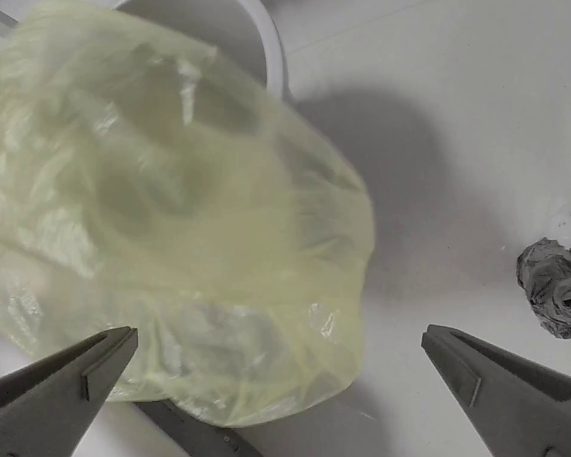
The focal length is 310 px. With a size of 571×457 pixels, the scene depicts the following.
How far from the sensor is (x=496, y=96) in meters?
0.316

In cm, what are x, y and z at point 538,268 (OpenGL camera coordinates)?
(22.8, -4.4, -23.8)

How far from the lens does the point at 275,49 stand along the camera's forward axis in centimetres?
15.2

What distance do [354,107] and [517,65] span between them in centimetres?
22.6

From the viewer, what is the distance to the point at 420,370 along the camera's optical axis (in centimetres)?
34.8

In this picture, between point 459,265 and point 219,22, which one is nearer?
point 219,22

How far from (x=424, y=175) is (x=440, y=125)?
0.065m

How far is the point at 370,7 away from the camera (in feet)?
1.184

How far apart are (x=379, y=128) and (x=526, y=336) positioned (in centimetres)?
31.0

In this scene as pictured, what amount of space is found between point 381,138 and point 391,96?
0.187 feet

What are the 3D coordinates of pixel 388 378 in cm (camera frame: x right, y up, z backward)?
(12.4, -18.4, -35.9)

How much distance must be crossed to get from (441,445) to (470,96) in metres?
0.439

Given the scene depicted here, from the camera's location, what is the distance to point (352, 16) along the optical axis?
369 mm

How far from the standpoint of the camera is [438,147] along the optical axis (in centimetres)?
34.1

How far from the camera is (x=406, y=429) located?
0.352m

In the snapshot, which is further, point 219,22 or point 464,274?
point 464,274

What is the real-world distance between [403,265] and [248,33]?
294 millimetres

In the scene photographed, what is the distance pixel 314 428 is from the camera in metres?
0.385

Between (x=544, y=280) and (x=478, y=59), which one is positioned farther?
(x=478, y=59)

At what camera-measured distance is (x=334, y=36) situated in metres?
0.376

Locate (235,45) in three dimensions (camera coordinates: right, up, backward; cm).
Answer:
(-4.3, 15.5, -23.5)
